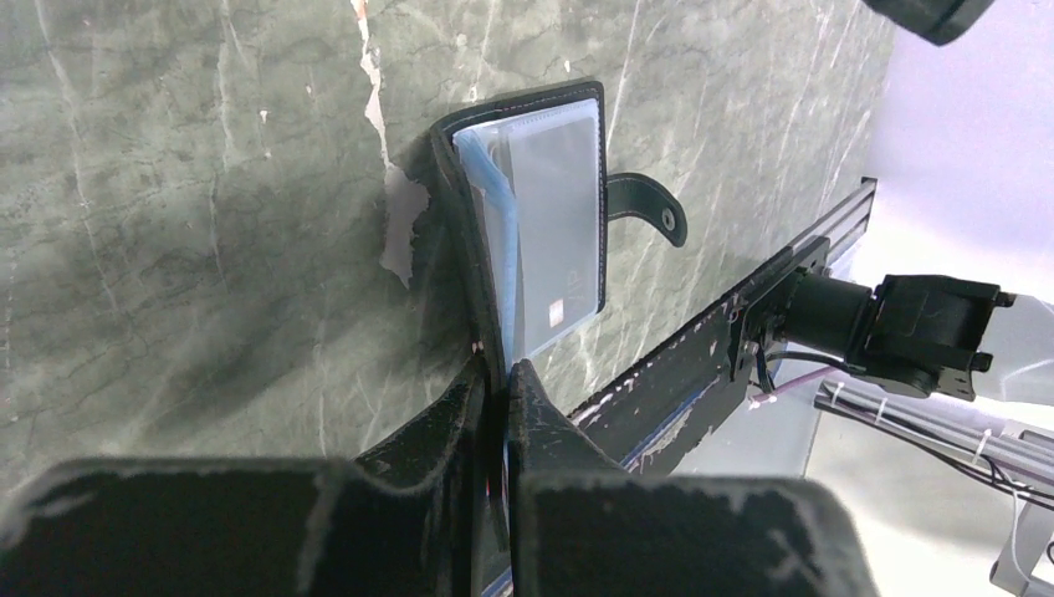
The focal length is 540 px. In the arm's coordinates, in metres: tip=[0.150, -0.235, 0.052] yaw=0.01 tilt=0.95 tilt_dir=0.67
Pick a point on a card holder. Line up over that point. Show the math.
Card holder: pixel (528, 195)
Going straight down, the gripper lands at: (402, 318)
Gap right in the image ~ 0.042 m
Gap up in the image ~ 0.039 m
Image right, in the arm's axes = (cos(yaw), sin(yaw)) = (cos(0.01), sin(0.01)) = (1.000, 0.010)
Image up, in the arm's axes = (-sin(yaw), cos(yaw)) = (-0.010, 1.000)
Move = gap right * image right + gap up * image up = 0.042 * (1.000, 0.010) + 0.039 * (-0.010, 1.000) = (0.042, 0.039) m
New position = tip + move = (0.150, -0.235) + (0.042, 0.039) = (0.192, -0.196) m
Length of the move = sqrt(0.042**2 + 0.039**2) = 0.057 m
Lined up before the move (within 0.02 m)? 0.057 >= 0.02, so no
